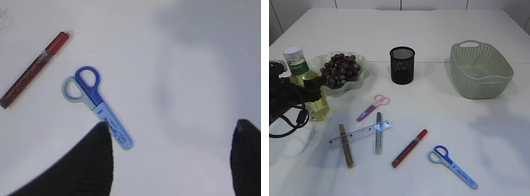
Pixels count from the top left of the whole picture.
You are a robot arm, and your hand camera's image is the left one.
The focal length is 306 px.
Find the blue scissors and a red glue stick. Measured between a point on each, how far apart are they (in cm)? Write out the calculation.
Blue scissors: pixel (94, 105), depth: about 39.7 cm
Red glue stick: pixel (33, 69), depth: about 40.9 cm
Gap in the image plane: about 9.5 cm
Depth gap = 40.9 - 39.7 = 1.2 cm
Total distance = sqrt(gap in the image plane^2 + depth gap^2) = sqrt(9.5^2 + 1.2^2) = 9.6 cm
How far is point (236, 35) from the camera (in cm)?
38.2
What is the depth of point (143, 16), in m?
0.403
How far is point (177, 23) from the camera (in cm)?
39.5
